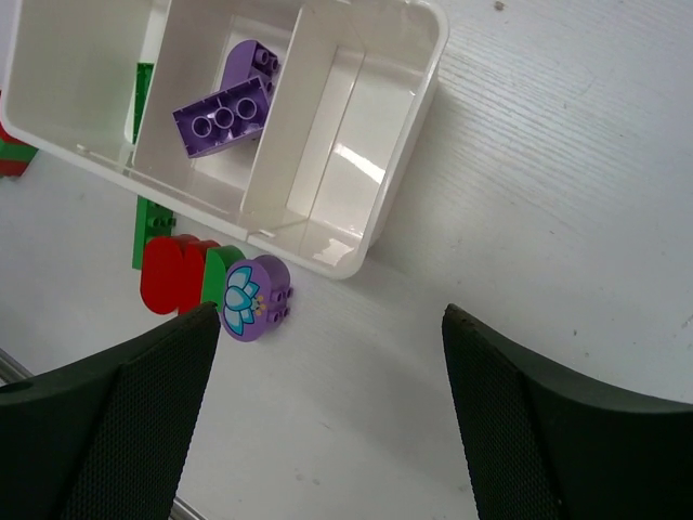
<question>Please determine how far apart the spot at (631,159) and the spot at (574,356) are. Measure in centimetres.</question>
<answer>About 13.0 cm.</answer>
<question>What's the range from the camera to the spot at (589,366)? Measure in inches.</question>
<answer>About 11.0 in.</answer>
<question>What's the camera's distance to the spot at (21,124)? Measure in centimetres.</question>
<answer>About 28.4 cm.</answer>
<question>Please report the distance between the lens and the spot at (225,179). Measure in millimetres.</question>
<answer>About 335 mm.</answer>
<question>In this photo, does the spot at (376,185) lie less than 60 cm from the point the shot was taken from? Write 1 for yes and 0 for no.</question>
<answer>1</answer>
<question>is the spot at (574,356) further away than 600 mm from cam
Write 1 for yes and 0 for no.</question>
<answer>0</answer>
